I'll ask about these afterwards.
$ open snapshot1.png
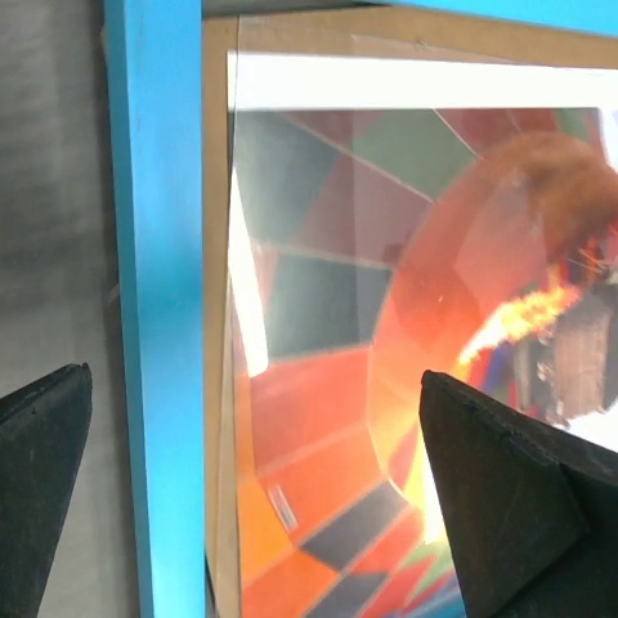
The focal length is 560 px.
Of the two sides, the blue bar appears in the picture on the left.
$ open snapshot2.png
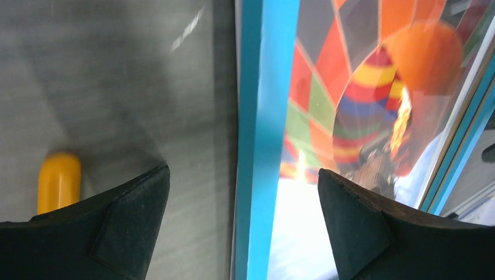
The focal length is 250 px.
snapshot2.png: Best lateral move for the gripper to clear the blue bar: left.
